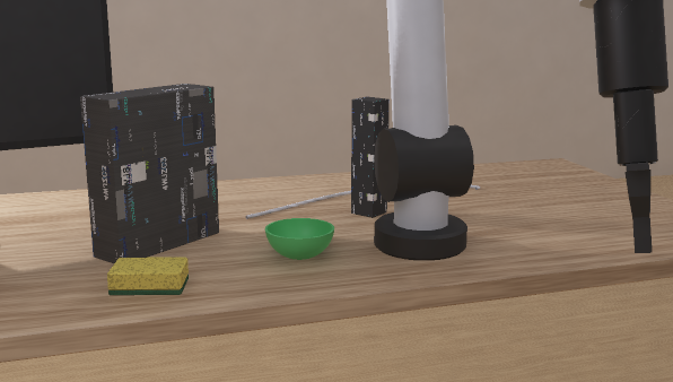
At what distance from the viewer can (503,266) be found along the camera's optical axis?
3.382ft

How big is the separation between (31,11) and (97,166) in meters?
0.274

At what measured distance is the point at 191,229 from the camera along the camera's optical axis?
1121 mm

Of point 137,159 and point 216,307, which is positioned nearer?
point 216,307

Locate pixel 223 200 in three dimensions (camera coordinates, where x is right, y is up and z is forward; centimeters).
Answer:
(-19.2, -1.6, 134.2)

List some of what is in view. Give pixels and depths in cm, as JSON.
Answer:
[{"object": "sponge", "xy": [148, 276], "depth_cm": 92.9}, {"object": "box", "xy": [150, 168], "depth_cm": 104.5}]

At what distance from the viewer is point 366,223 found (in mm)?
1217

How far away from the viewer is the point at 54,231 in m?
1.176

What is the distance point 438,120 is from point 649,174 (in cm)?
47.0

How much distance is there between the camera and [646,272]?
105.5cm

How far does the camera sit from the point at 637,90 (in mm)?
601

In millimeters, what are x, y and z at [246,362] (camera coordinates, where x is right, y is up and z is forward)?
(-303, -579, 2666)

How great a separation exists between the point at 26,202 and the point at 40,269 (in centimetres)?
34.3

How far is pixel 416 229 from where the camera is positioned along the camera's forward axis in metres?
1.067

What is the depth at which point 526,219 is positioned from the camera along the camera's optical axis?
4.056 feet

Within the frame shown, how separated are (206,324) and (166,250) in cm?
22.8
